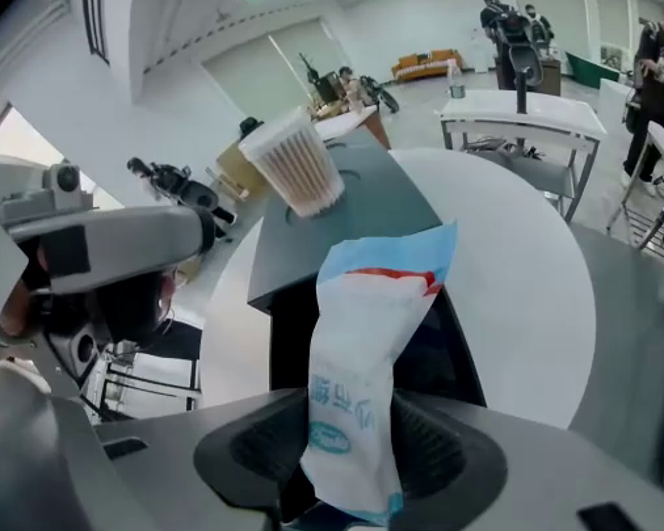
how far past the spot at [198, 321] is the spot at [323, 116], depth-wise
Give it in centimeters. Round it. -> Something like 172 cm.
For this image, determine the depth of the spot at [213, 137]. Give it in centimeters. Round it. -> The depth is 289 cm.
depth check: the spot at [251, 320] beyond the spot at [459, 295]? Return a boolean. -> true
I need to know which of the spot at [386, 293] and the box near [365, 211] is farther from the camera. -> The more distant is the box near [365, 211].
